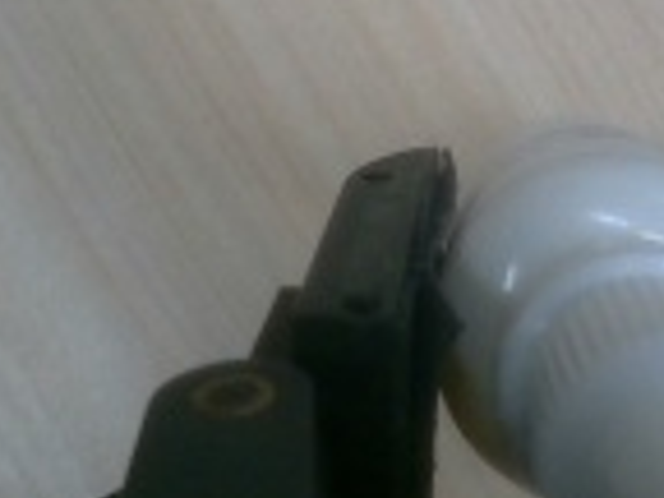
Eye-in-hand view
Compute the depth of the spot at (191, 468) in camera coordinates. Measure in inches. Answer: About 2.6 inches from the camera.
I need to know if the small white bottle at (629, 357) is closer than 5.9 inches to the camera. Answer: Yes
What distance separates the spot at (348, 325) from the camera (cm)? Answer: Around 7.6 centimetres.
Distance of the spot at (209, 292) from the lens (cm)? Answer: The camera is 16.0 centimetres from the spot at (209, 292).
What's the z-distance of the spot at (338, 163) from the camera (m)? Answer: 0.154 metres from the camera.
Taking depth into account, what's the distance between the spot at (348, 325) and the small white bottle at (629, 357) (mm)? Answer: They're about 21 millimetres apart.
